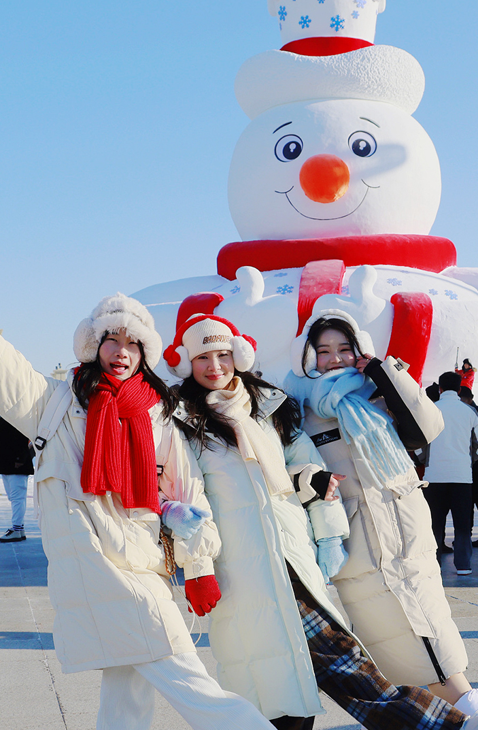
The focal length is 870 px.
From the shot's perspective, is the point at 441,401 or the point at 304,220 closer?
the point at 441,401

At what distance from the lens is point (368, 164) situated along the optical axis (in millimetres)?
13136

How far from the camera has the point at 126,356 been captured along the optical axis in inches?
113

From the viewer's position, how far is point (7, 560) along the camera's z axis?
26.4 ft

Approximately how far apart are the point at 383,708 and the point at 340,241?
1099 cm

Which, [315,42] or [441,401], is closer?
[441,401]

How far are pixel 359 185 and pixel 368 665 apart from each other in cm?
1112

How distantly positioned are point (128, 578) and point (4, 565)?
5670 mm

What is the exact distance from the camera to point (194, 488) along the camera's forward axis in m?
2.78

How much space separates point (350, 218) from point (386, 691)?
11244 millimetres

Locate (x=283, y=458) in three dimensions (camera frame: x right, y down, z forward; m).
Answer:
(0.15, 0.31, 2.92)

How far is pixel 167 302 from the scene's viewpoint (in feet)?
46.6

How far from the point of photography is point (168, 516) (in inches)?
105

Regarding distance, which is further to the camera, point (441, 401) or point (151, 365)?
point (441, 401)

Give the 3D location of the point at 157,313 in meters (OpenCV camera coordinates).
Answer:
(-1.25, -0.77, 13.29)

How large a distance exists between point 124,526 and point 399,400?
1057 millimetres

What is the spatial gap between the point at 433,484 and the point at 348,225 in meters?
6.56

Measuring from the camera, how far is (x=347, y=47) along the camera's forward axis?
529 inches

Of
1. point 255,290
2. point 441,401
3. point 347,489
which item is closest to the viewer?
point 347,489

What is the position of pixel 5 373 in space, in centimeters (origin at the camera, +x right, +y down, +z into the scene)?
(-73, 3, 269)

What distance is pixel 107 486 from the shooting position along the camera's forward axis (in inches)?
103

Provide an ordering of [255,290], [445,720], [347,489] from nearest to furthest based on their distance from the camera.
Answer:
[445,720] < [347,489] < [255,290]

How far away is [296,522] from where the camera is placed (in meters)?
2.82
